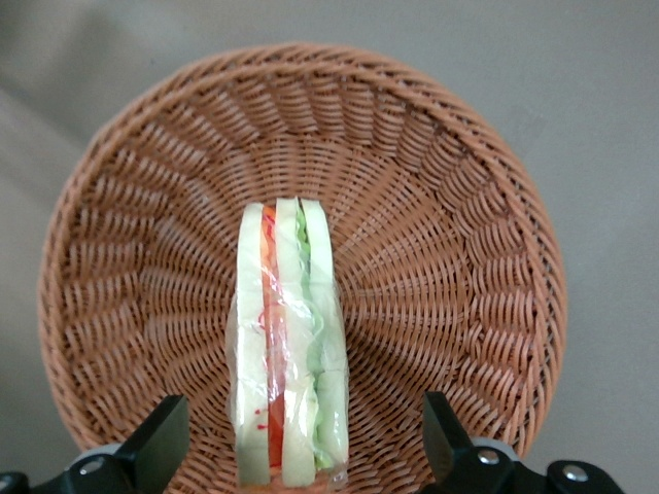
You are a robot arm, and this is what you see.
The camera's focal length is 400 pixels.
**Depth ordering question: the sandwich seen at (291, 345) in front of the spot at (132, 266) relative to the camera? (Y/N)**
Y

**Depth ordering question: the spot at (571, 212) in front of the spot at (480, 181) relative to the camera? (Y/N)**
N

**Is the spot at (530, 83) less than 50 cm out from the lens? (Y/N)**
Y

